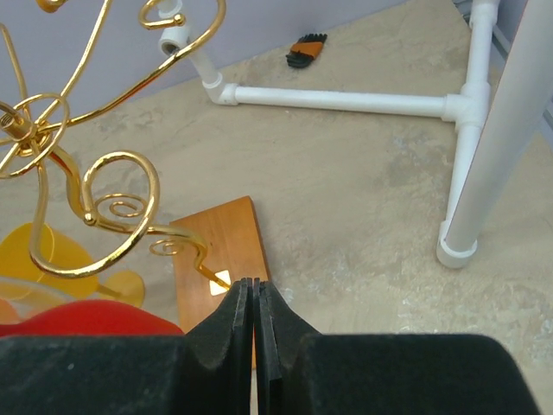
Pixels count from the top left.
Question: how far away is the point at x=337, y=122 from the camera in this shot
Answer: 54.2 centimetres

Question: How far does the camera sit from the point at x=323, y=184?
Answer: 50.3 centimetres

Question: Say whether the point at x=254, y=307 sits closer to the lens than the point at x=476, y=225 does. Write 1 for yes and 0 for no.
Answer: 1

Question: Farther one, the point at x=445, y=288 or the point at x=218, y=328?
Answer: The point at x=445, y=288

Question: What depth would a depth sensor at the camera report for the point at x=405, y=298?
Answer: 41.6 centimetres

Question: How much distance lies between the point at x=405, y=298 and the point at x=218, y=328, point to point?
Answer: 37.0 centimetres

